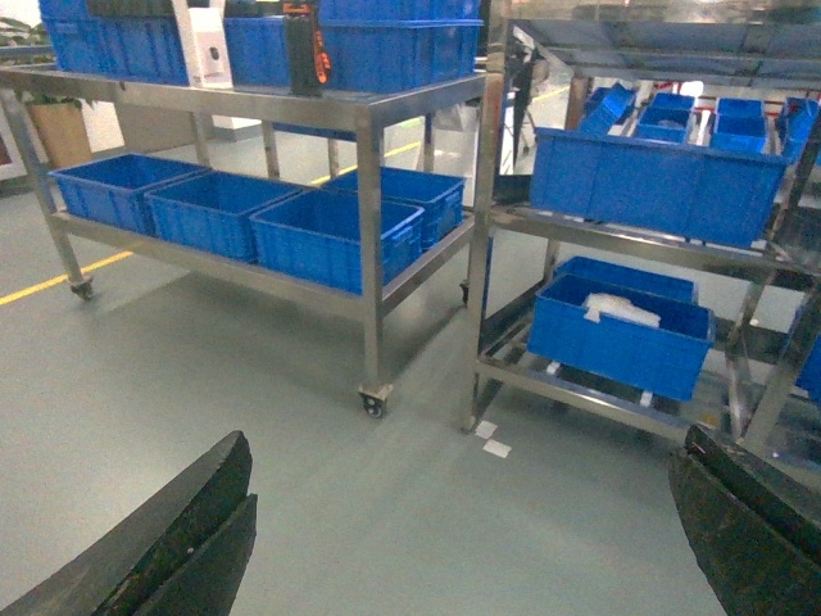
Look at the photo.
On which side should I place a label so it stays clear of the shelf caster, left or right?
right
If one sentence says the shelf caster is not left of centre and another says the shelf caster is not right of centre, which sentence is correct, the second or the first?
the second
